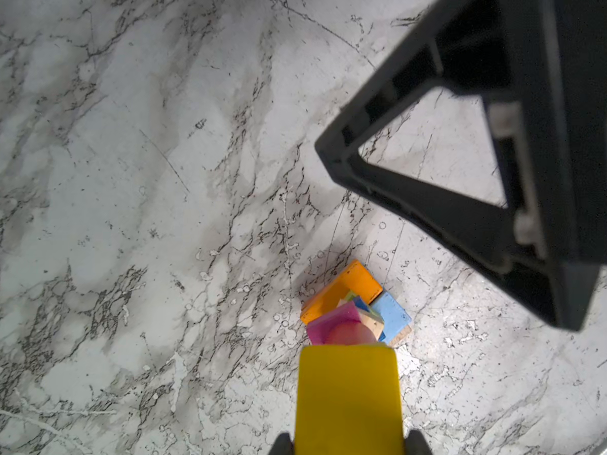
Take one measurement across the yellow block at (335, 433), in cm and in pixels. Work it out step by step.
Real span: about 2.8 cm
Opposite edges: (294, 433), (402, 434)
Apparent span = sqrt((402 - 294)^2 + (434 - 433)^2) = 108 px
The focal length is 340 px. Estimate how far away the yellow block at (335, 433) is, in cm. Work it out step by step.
Depth = focal length * real span / apparent span = 340 * 2.8 / 108 = 8.8 cm
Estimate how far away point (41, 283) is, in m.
0.261
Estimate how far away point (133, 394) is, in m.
0.277
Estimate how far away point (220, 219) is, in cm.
26.2
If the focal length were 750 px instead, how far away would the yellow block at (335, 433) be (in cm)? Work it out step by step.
Depth = focal length * real span / apparent span = 750 * 2.8 / 108 = 19.4 cm
